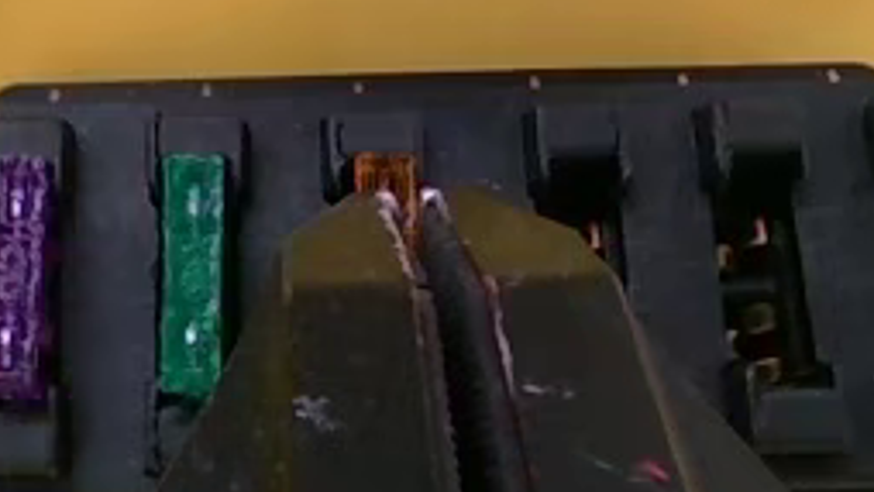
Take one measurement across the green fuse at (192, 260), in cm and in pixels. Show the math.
True size ~ 1.9 cm
Edge pixels: (190, 400), (195, 156)
Size in pixels = sqrt((195 - 190)**2 + (400 - 156)**2) = 244 px
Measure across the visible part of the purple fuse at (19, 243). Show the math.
True size ~ 1.9 cm
Edge pixels: (8, 404), (26, 157)
Size in pixels = sqrt((26 - 8)**2 + (404 - 157)**2) = 248 px
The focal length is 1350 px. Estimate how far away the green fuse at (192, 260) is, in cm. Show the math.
Depth = focal length * true size / size in pixels = 1350 * 1.9 / 244 = 10.5 cm
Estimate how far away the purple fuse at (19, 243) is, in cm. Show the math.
Depth = focal length * true size / size in pixels = 1350 * 1.9 / 248 = 10.3 cm
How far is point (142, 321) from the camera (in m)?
0.108
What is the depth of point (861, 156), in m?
0.113
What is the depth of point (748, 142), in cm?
11.0
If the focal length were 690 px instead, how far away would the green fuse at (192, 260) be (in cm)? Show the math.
Depth = focal length * true size / size in pixels = 690 * 1.9 / 244 = 5.4 cm
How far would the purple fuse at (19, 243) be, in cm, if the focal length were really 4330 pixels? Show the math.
Depth = focal length * true size / size in pixels = 4330 * 1.9 / 248 = 33.2 cm
